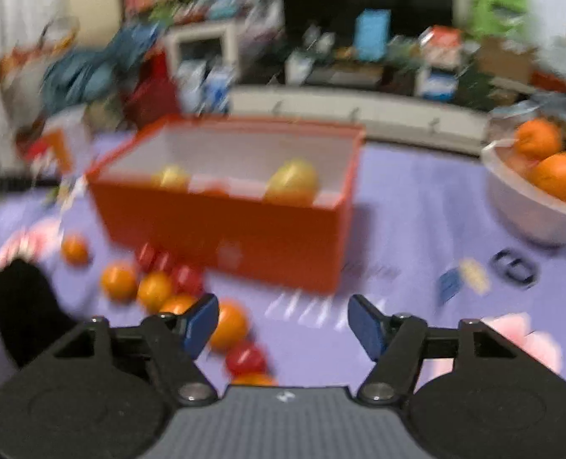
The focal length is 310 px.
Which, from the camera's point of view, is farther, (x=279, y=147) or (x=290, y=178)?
(x=279, y=147)

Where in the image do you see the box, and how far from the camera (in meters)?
(236, 231), 0.262 meters

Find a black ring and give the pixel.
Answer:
(514, 268)

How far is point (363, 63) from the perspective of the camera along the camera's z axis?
1428 millimetres

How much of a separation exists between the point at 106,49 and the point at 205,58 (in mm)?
678

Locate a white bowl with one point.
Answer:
(538, 209)

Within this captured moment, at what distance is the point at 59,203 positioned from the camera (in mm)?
468

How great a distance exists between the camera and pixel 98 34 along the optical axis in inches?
68.51

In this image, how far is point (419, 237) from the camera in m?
0.351

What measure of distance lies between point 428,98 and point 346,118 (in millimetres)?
440

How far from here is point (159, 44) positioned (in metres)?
1.626

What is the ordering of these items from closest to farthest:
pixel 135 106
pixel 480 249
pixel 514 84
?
pixel 480 249 → pixel 514 84 → pixel 135 106

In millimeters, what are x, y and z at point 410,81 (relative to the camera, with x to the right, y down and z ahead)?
(664, -774, 1413)

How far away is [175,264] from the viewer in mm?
310

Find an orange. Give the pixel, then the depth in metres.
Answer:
[230, 325], 0.233 metres

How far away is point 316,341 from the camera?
25.3 cm

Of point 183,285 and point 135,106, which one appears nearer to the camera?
point 183,285

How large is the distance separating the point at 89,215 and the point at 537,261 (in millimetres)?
642

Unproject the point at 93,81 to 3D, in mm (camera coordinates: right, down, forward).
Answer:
(-892, -690, 1152)

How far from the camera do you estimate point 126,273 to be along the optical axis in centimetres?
28.2

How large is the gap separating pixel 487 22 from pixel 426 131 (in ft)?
2.690
